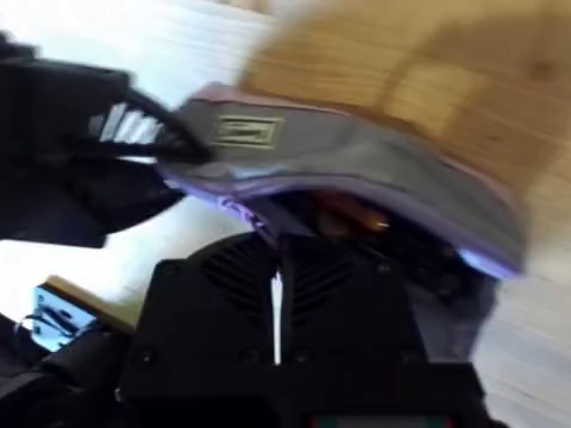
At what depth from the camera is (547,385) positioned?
28.2cm

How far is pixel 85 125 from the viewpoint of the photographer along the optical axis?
0.639 feet

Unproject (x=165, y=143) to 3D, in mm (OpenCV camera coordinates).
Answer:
(-59, -35, 214)

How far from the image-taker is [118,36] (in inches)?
12.79

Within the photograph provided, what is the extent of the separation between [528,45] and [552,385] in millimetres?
208

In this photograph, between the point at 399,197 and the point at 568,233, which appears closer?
the point at 399,197

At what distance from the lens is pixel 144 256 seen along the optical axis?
0.375 m

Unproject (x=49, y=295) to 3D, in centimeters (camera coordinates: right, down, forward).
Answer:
(-23.2, 8.0, 42.2)

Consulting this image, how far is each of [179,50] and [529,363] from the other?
1.039 ft

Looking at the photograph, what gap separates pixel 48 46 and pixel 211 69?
153mm

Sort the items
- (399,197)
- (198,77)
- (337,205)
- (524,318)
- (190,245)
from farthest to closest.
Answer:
(190,245), (198,77), (524,318), (337,205), (399,197)

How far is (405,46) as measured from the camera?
0.845 ft

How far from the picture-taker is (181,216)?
1.147 feet

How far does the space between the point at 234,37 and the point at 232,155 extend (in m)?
0.113

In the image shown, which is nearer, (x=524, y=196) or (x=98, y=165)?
(x=98, y=165)

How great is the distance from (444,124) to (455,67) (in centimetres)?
3.3

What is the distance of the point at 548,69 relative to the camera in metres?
0.236

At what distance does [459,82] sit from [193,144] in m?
0.156

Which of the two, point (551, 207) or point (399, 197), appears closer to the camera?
point (399, 197)

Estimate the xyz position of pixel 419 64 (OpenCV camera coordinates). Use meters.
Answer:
(0.079, -0.088, 0.257)

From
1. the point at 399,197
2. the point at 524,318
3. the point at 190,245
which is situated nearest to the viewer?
the point at 399,197

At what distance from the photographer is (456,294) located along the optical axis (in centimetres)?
24.0

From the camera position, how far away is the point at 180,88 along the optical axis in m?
0.318
